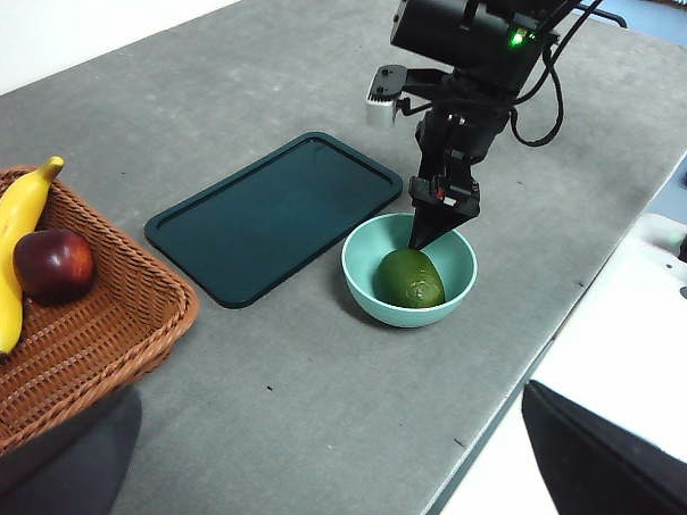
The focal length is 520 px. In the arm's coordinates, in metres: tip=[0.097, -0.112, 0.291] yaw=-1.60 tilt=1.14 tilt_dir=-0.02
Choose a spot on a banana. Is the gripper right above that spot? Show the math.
Banana: pixel (1, 267)
Going straight down, the gripper lands: below the image
Offset right in the image ≈ -0.297 m
Offset up in the image ≈ 0.258 m
Image right, in the arm's axes = (cos(yaw), sin(yaw)) = (cos(-1.60), sin(-1.60)) = (-0.029, -1.000)
Image up, in the arm's axes = (-sin(yaw), cos(yaw)) = (1.000, -0.029)
Move = offset right · image right + offset up · image up = -0.297 · (-0.029, -1.000) + 0.258 · (1.000, -0.029) = (0.267, 0.290) m
New position = tip + move = (0.097, -0.112) + (0.267, 0.290) = (0.364, 0.178) m
Length of the move = √(0.267² + 0.290²) = 0.394 m
Lined up (within 0.02 m)? 0.394 ≥ 0.02, so no
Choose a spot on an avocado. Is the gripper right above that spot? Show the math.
Avocado: pixel (407, 279)
Going straight down, the gripper lands: below the image
Offset right in the image ≈ 0.059 m
Offset up in the image ≈ 0.253 m
Image right, in the arm's axes = (cos(yaw), sin(yaw)) = (cos(-1.60), sin(-1.60)) = (-0.029, -1.000)
Image up, in the arm's axes = (-sin(yaw), cos(yaw)) = (1.000, -0.029)
Move = offset right · image right + offset up · image up = 0.059 · (-0.029, -1.000) + 0.253 · (1.000, -0.029) = (0.251, -0.066) m
New position = tip + move = (0.097, -0.112) + (0.251, -0.066) = (0.348, -0.178) m
Length of the move = √(0.251² + (-0.066)²) = 0.260 m
Lined up (within 0.02 m)? 0.260 ≥ 0.02, so no
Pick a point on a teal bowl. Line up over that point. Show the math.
Teal bowl: pixel (359, 243)
Going straight down, the gripper lands: below the image
Offset right in the image ≈ 0.018 m
Offset up in the image ≈ 0.301 m
Image right, in the arm's axes = (cos(yaw), sin(yaw)) = (cos(-1.60), sin(-1.60)) = (-0.029, -1.000)
Image up, in the arm's axes = (-sin(yaw), cos(yaw)) = (1.000, -0.029)
Move = offset right · image right + offset up · image up = 0.018 · (-0.029, -1.000) + 0.301 · (1.000, -0.029) = (0.300, -0.027) m
New position = tip + move = (0.097, -0.112) + (0.300, -0.027) = (0.397, -0.139) m
Length of the move = √(0.300² + (-0.027)²) = 0.301 m
Lined up before moving (within 0.02 m)? 0.301 ≥ 0.02, so no
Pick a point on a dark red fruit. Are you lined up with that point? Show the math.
Dark red fruit: pixel (54, 265)
Going straight down, the gripper lands: below the image
Offset right in the image ≈ -0.244 m
Offset up in the image ≈ 0.251 m
Image right, in the arm's axes = (cos(yaw), sin(yaw)) = (cos(-1.60), sin(-1.60)) = (-0.029, -1.000)
Image up, in the arm's axes = (-sin(yaw), cos(yaw)) = (1.000, -0.029)
Move = offset right · image right + offset up · image up = -0.244 · (-0.029, -1.000) + 0.251 · (1.000, -0.029) = (0.258, 0.237) m
New position = tip + move = (0.097, -0.112) + (0.258, 0.237) = (0.355, 0.125) m
Length of the move = √(0.258² + 0.237²) = 0.350 m
Lined up (within 0.02 m)? 0.350 ≥ 0.02, so no
